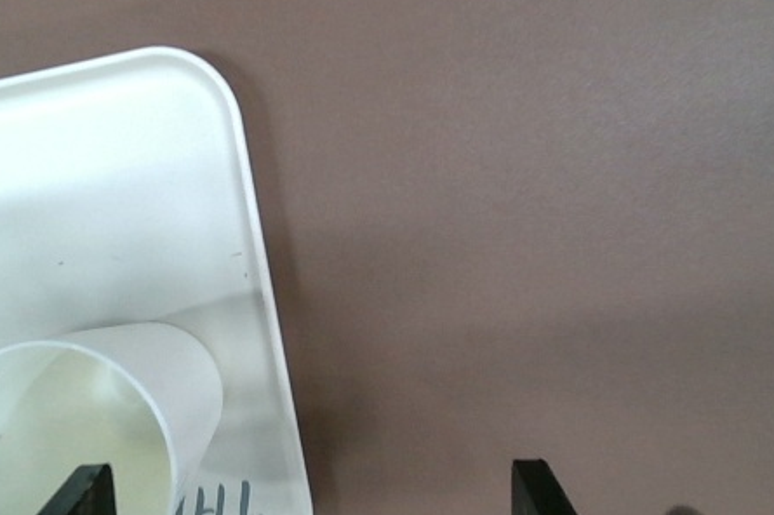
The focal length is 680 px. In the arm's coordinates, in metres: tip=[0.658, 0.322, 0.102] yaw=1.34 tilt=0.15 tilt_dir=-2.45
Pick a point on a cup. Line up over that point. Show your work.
Cup: pixel (18, 423)
Where the gripper would land: (359, 367)
Gap right in the picture ≈ -0.123 m
Gap up in the picture ≈ -0.015 m
Picture right, in the arm's axes = (cos(yaw), sin(yaw)) = (cos(1.34), sin(1.34)) = (0.229, 0.973)
Picture up, in the arm's axes = (-sin(yaw), cos(yaw)) = (-0.973, 0.229)
Move = gap right × picture right + gap up × picture up = -0.123 × (0.229, 0.973) + (-0.015) × (-0.973, 0.229) = (-0.014, -0.123) m
Goal = tip + move = (0.658, 0.322) + (-0.014, -0.123) = (0.644, 0.199) m
Length of the move = √((-0.014)² + (-0.123)²) = 0.124 m
Lined up before the move (within 0.02 m)? 0.124 ≥ 0.02, so no
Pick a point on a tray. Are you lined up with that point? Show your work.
Tray: pixel (77, 197)
Where the gripper would land: (359, 367)
Gap right in the picture ≈ -0.116 m
Gap up in the picture ≈ 0.069 m
Picture right, in the arm's axes = (cos(yaw), sin(yaw)) = (cos(1.34), sin(1.34)) = (0.229, 0.973)
Picture up, in the arm's axes = (-sin(yaw), cos(yaw)) = (-0.973, 0.229)
Move = gap right × picture right + gap up × picture up = -0.116 × (0.229, 0.973) + 0.069 × (-0.973, 0.229) = (-0.094, -0.097) m
Goal = tip + move = (0.658, 0.322) + (-0.094, -0.097) = (0.564, 0.225) m
Length of the move = √((-0.094)² + (-0.097)²) = 0.135 m
Lined up (within 0.02 m)? 0.135 ≥ 0.02, so no
